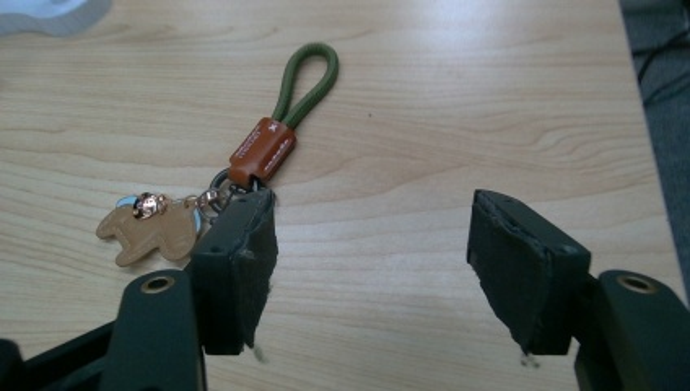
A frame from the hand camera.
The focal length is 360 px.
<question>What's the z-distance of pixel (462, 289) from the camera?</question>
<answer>Around 15.4 centimeters.</answer>
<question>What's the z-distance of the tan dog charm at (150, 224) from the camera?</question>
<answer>Around 18.0 centimeters.</answer>
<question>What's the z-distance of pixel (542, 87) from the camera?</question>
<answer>Around 19.6 centimeters.</answer>
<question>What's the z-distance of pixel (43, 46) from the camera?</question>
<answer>Around 26.4 centimeters.</answer>
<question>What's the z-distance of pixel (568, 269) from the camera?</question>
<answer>Around 6.8 centimeters.</answer>
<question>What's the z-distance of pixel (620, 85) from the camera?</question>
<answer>Around 19.1 centimeters.</answer>
